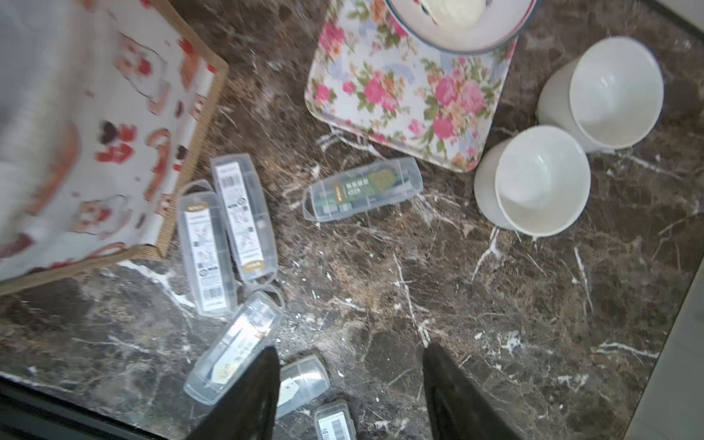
Input: Compute the depth of the green-labelled compass set case at <363, 188> in camera coordinates. Answer in cm. Digits only.
Output: 27.9
Input: How far away does the surface at <146, 390> sit from the point where this was shot? Answer in cm. Digits only.
Output: 28.7
Input: Camera-to-surface at <274, 82> range? Answer in cm. Digits only.
Output: 28.3
Input: what is distance of the surface at <253, 139> to the camera
Answer in cm. Digits only.
Output: 28.4
Input: If you measured from the camera, how much farther would the surface at <566, 311> be than the surface at <259, 201>? Answer in cm. Digits only.
Output: 5.3
